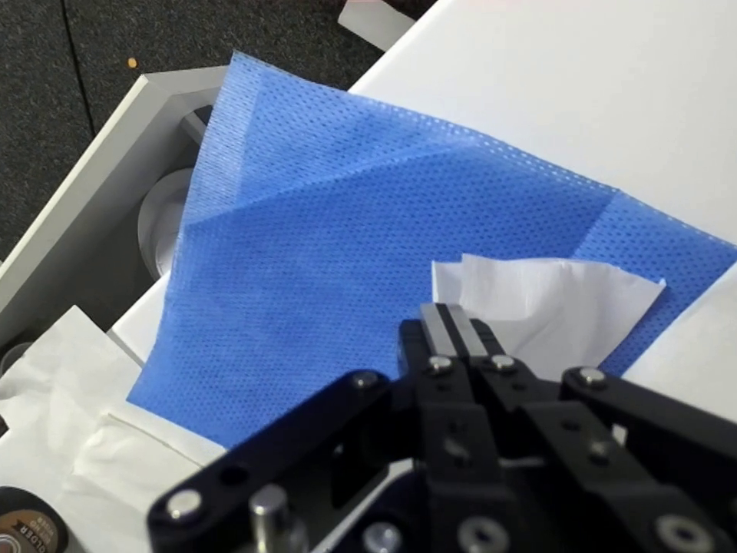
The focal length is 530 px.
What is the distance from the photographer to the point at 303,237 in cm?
27.8

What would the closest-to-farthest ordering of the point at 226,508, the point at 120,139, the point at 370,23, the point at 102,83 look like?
the point at 226,508
the point at 120,139
the point at 370,23
the point at 102,83

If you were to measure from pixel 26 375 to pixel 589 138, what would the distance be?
1.297ft

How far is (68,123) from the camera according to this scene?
126.9 cm

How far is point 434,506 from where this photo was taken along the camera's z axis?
0.075m

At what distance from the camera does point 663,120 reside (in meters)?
0.233

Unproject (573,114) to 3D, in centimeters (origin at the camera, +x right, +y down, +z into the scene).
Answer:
(9.1, -7.2, 23.9)

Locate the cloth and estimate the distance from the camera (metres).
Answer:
(292, 269), 0.288 metres

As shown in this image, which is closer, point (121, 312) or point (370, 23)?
point (121, 312)

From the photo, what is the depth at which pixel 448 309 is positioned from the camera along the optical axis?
17.0 centimetres

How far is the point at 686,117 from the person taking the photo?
0.760ft

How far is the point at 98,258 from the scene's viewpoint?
557 millimetres

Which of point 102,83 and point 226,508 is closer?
point 226,508

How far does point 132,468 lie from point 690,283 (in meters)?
0.376

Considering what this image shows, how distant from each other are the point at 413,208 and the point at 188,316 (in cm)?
15.3

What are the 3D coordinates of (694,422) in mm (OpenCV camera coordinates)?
(63, 28, 107)

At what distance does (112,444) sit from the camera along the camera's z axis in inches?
14.78

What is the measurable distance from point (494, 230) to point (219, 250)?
0.486 feet
